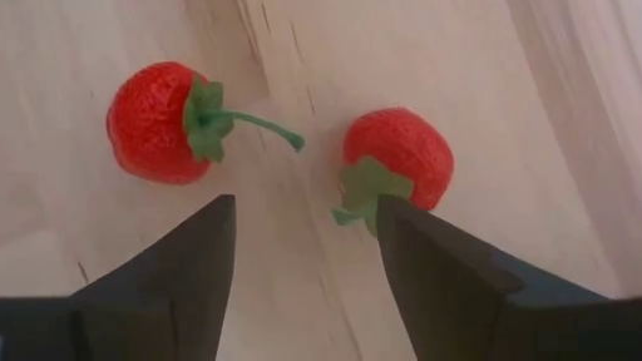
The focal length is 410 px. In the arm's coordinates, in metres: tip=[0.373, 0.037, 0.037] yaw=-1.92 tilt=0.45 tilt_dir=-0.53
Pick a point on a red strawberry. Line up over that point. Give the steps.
Red strawberry: pixel (169, 123)
Spot straight below the gripper: (289, 196)
Gap right in the image ≈ -0.041 m
Gap up in the image ≈ 0.024 m
Image right, in the arm's axes = (cos(yaw), sin(yaw)) = (cos(-1.92), sin(-1.92)) = (-0.342, -0.940)
Image up, in the arm's axes = (-sin(yaw), cos(yaw)) = (0.940, -0.342)
Move = gap right × image right + gap up × image up = -0.041 × (-0.342, -0.940) + 0.024 × (0.940, -0.342) = (0.037, 0.030) m
New position = tip + move = (0.373, 0.037) + (0.037, 0.030) = (0.410, 0.067) m
Length of the move = √(0.037² + 0.030²) = 0.048 m
Lined up to begin with (within 0.02 m)? 0.048 ≥ 0.02, so no
